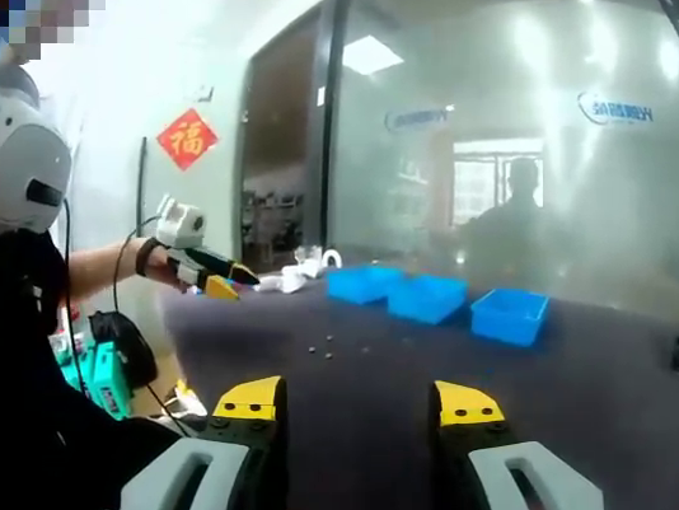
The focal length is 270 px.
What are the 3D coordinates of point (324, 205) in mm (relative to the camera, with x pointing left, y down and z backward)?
(62, -208, -1117)

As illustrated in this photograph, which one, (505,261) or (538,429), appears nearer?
(538,429)

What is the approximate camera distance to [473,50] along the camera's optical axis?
563mm

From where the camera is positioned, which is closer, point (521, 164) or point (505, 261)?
point (521, 164)

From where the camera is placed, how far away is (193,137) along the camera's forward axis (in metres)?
1.52

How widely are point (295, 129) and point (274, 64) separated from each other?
648mm

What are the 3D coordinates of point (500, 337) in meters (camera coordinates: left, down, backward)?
(-0.250, 0.131, -0.354)

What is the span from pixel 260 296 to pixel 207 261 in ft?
0.72

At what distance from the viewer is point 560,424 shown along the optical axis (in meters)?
0.15

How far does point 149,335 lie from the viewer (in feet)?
4.80

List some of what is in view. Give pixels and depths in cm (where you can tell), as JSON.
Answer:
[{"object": "frosted glass wall", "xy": [541, 134]}, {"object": "red paper ornament", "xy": [187, 137], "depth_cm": 149.1}]

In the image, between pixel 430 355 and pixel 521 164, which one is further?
pixel 521 164

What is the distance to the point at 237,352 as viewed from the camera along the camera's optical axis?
1.138ft

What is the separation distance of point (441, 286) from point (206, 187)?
1.65 metres

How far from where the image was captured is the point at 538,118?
0.49m

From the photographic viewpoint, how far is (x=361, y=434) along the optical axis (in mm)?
199

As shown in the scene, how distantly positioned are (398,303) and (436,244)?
1.185 ft

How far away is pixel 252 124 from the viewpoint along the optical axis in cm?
167.4
